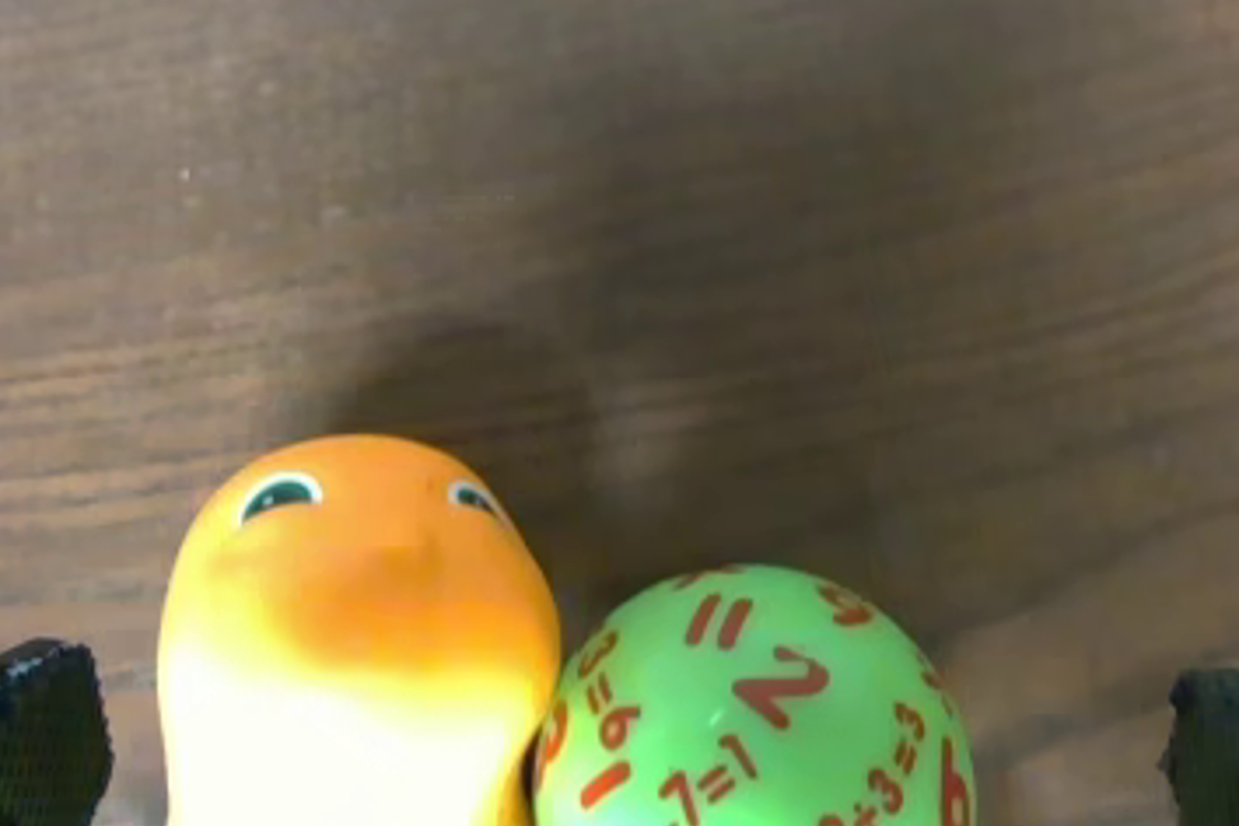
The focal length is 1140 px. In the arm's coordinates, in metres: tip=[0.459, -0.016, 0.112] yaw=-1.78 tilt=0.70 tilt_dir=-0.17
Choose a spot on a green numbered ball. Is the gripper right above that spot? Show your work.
Green numbered ball: at (757, 806)
Spot straight below the gripper: (641, 708)
Gap right in the picture ~ 0.015 m
Gap up in the picture ~ -0.011 m
Picture right, in the arm's axes = (cos(yaw), sin(yaw)) = (cos(-1.78), sin(-1.78)) = (-0.208, -0.978)
Picture up, in the arm's axes = (-sin(yaw), cos(yaw)) = (0.978, -0.208)
Move = gap right * picture right + gap up * picture up = 0.015 * (-0.208, -0.978) + (-0.011) * (0.978, -0.208) = (-0.014, -0.012) m
New position = tip + move = (0.459, -0.016) + (-0.014, -0.012) = (0.445, -0.028) m
Length of the move = sqrt((-0.014)**2 + (-0.012)**2) = 0.018 m
Lined up (within 0.02 m)? 0.018 < 0.02, so yes
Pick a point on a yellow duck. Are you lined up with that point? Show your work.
Yellow duck: at (362, 617)
Spot straight below the gripper: (641, 708)
Gap right in the picture ~ -0.038 m
Gap up in the picture ~ 0.012 m
Picture right, in the arm's axes = (cos(yaw), sin(yaw)) = (cos(-1.78), sin(-1.78)) = (-0.208, -0.978)
Picture up, in the arm's axes = (-sin(yaw), cos(yaw)) = (0.978, -0.208)
Move = gap right * picture right + gap up * picture up = -0.038 * (-0.208, -0.978) + 0.012 * (0.978, -0.208) = (0.020, 0.035) m
New position = tip + move = (0.459, -0.016) + (0.020, 0.035) = (0.479, 0.019) m
Length of the move = sqrt(0.020**2 + 0.035**2) = 0.040 m
Lined up (within 0.02 m)? 0.040 >= 0.02, so no
